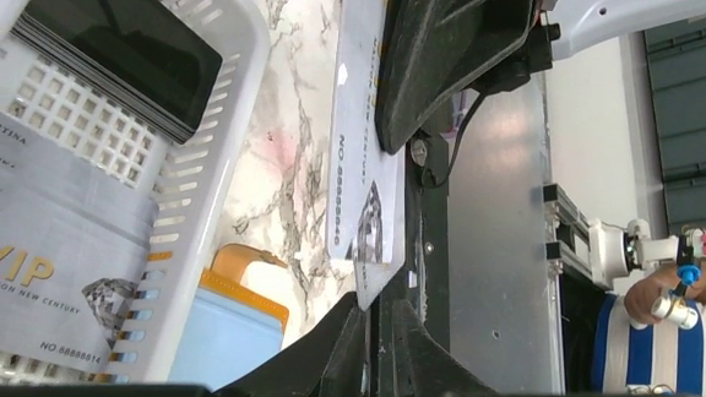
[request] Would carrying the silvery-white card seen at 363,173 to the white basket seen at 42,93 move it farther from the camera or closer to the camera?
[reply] Farther.
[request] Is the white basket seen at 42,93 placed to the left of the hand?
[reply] Yes.
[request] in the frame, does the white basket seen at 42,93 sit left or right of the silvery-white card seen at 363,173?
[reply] Left.
